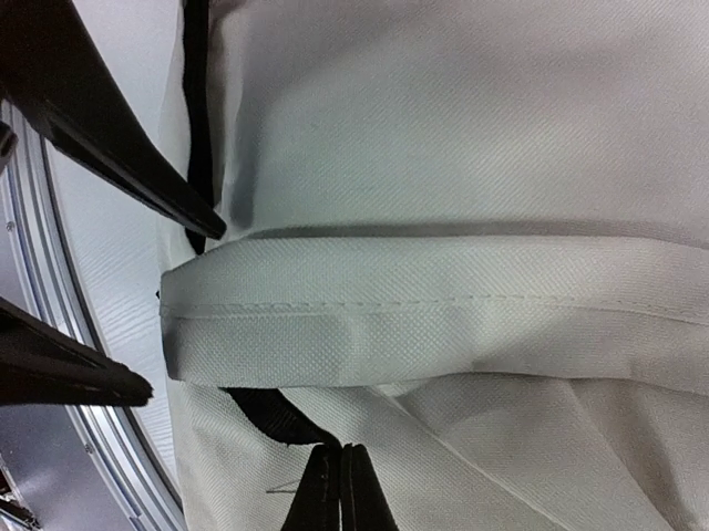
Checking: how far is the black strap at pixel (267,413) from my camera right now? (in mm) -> 107mm
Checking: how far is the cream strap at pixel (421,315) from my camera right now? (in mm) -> 92mm
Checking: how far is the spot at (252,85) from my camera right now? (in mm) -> 123mm
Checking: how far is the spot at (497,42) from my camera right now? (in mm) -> 95mm
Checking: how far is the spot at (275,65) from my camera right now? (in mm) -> 118mm
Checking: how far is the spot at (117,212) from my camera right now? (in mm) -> 255mm
